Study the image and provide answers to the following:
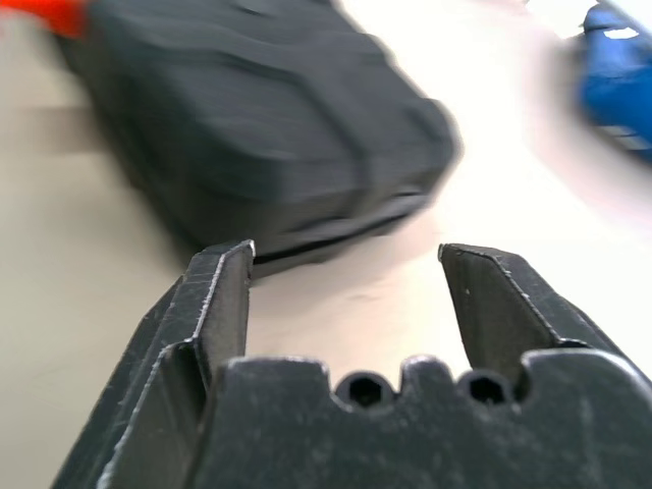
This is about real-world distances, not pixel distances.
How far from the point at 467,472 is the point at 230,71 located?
14.6 cm

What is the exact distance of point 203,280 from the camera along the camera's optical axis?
0.072 meters

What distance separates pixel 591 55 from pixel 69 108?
46.5 centimetres

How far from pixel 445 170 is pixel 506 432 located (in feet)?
0.516

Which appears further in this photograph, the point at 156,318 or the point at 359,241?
the point at 359,241

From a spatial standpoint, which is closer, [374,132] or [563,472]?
[563,472]

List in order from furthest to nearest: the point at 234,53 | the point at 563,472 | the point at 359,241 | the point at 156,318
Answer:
the point at 359,241, the point at 234,53, the point at 156,318, the point at 563,472

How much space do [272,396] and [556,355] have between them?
0.043 meters

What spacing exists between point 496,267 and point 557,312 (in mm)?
15

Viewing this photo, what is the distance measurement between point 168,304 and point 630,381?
0.070m

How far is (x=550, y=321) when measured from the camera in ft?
0.207

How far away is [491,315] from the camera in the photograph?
0.261 ft

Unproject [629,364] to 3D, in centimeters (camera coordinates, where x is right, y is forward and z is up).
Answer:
(4.7, 6.2, -1.9)

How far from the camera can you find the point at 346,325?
0.169m

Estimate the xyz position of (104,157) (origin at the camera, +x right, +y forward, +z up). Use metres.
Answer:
(-0.092, 0.170, 0.036)

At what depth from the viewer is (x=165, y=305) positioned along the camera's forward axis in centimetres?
6.7

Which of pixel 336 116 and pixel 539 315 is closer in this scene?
pixel 539 315

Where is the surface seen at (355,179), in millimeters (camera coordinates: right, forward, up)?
(12, 148, 23)

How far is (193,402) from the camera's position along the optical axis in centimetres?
6.3

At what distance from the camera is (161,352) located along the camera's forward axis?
5.8 cm

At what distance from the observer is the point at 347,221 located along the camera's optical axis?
0.165 meters

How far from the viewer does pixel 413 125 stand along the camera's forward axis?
185mm

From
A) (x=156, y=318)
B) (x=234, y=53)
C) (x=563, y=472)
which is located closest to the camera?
(x=563, y=472)
